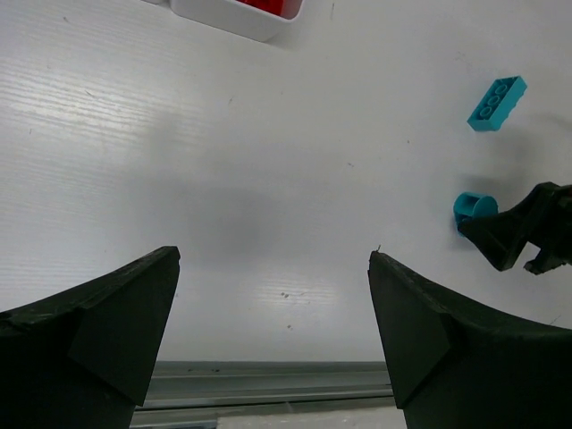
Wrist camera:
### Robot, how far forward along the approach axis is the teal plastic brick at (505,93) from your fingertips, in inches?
11.3 in.

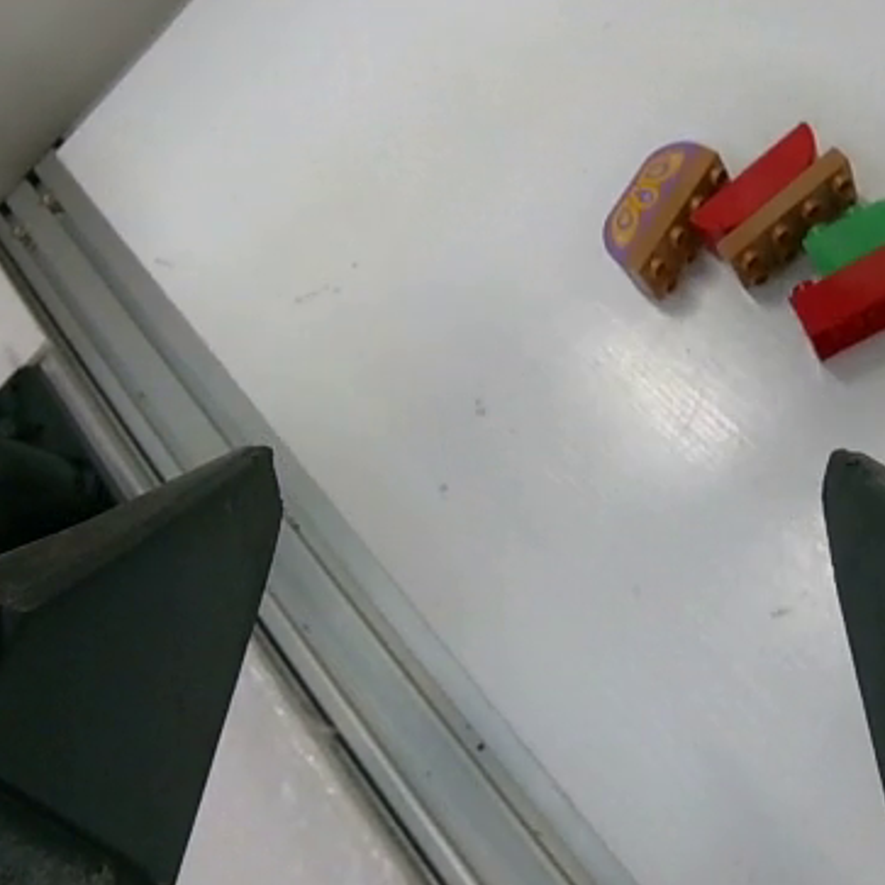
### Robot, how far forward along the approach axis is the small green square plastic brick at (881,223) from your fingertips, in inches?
7.8 in.

